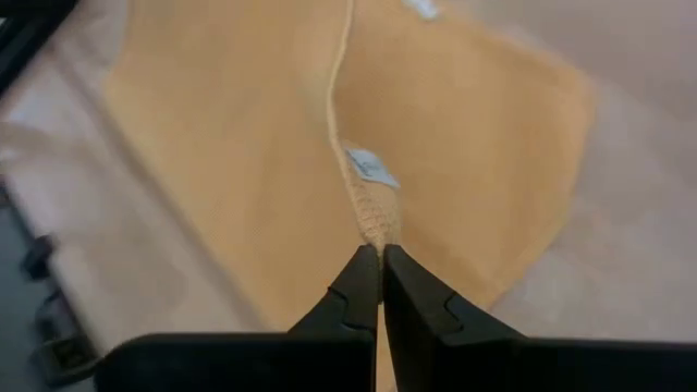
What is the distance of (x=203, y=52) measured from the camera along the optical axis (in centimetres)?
43.1

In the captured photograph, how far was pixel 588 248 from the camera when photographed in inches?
11.23

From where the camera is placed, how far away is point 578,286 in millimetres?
283

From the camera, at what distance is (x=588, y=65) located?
0.31 metres

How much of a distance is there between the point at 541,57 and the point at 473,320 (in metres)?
0.34

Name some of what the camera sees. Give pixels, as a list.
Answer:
- small white tag [370, 169]

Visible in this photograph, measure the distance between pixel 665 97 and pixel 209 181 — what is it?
43.7 centimetres

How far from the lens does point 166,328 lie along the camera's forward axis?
383 millimetres

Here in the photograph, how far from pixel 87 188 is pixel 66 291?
0.422 feet

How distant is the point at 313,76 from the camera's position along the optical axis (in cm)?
38.2

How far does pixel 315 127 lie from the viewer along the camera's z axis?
0.37 meters

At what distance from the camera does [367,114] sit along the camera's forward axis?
357 mm

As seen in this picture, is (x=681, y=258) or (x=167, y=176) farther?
(x=167, y=176)

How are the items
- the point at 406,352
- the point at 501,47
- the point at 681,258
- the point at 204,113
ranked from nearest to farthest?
the point at 406,352 → the point at 681,258 → the point at 501,47 → the point at 204,113

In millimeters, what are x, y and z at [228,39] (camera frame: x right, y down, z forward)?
(-147, -191, 423)

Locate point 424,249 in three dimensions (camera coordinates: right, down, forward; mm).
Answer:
(67, 47, 321)
